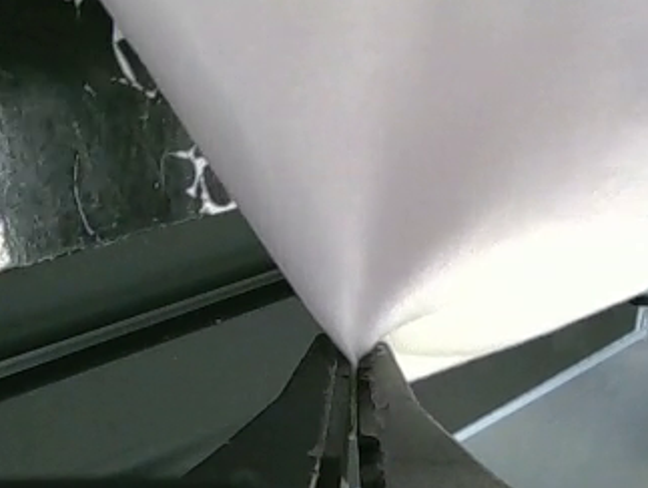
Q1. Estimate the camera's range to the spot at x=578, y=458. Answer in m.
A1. Approx. 0.519 meters

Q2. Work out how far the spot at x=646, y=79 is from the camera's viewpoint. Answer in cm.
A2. Approx. 18.6 centimeters

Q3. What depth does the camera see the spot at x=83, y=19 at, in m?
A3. Approx. 0.227 meters

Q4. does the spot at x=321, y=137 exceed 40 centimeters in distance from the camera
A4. No

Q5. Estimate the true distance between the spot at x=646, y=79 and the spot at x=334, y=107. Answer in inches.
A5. Approx. 3.3 inches

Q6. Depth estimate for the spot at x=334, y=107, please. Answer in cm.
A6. Approx. 15.5 centimeters

